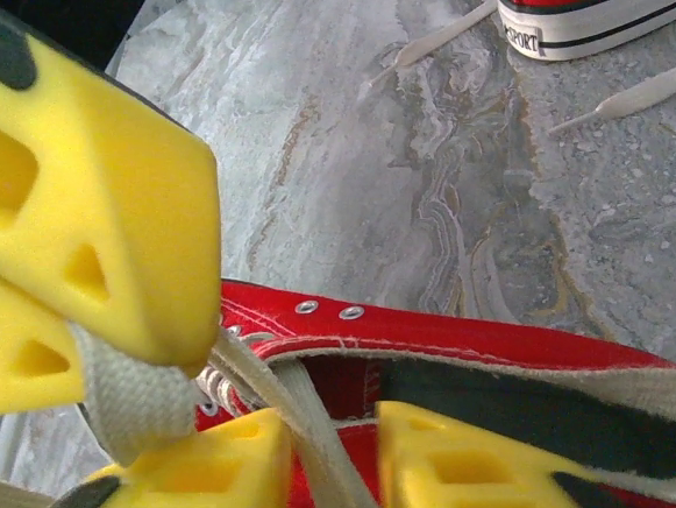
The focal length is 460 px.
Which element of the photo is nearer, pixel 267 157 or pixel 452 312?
pixel 452 312

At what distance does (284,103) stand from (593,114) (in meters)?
0.19

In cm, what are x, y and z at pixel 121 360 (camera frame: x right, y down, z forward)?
(-2.6, 1.3, 5.4)

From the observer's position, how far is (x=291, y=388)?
0.11 meters

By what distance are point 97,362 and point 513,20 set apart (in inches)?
8.78

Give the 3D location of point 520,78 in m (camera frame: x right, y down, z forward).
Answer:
(0.087, -0.084, 0.218)

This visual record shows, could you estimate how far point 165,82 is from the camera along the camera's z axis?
418 millimetres

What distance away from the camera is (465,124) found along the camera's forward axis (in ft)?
0.72

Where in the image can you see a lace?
(130, 400)

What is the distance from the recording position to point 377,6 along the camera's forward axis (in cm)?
31.1

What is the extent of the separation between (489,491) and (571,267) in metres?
0.12

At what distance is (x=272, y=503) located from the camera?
7.9cm

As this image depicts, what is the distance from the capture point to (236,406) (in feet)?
0.43

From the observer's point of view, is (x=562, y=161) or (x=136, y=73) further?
(x=136, y=73)

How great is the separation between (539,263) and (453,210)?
44 millimetres

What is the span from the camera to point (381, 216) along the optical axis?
0.22 metres

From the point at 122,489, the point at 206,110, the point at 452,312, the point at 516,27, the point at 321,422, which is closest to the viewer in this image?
the point at 122,489

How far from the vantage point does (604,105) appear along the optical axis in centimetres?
18.0
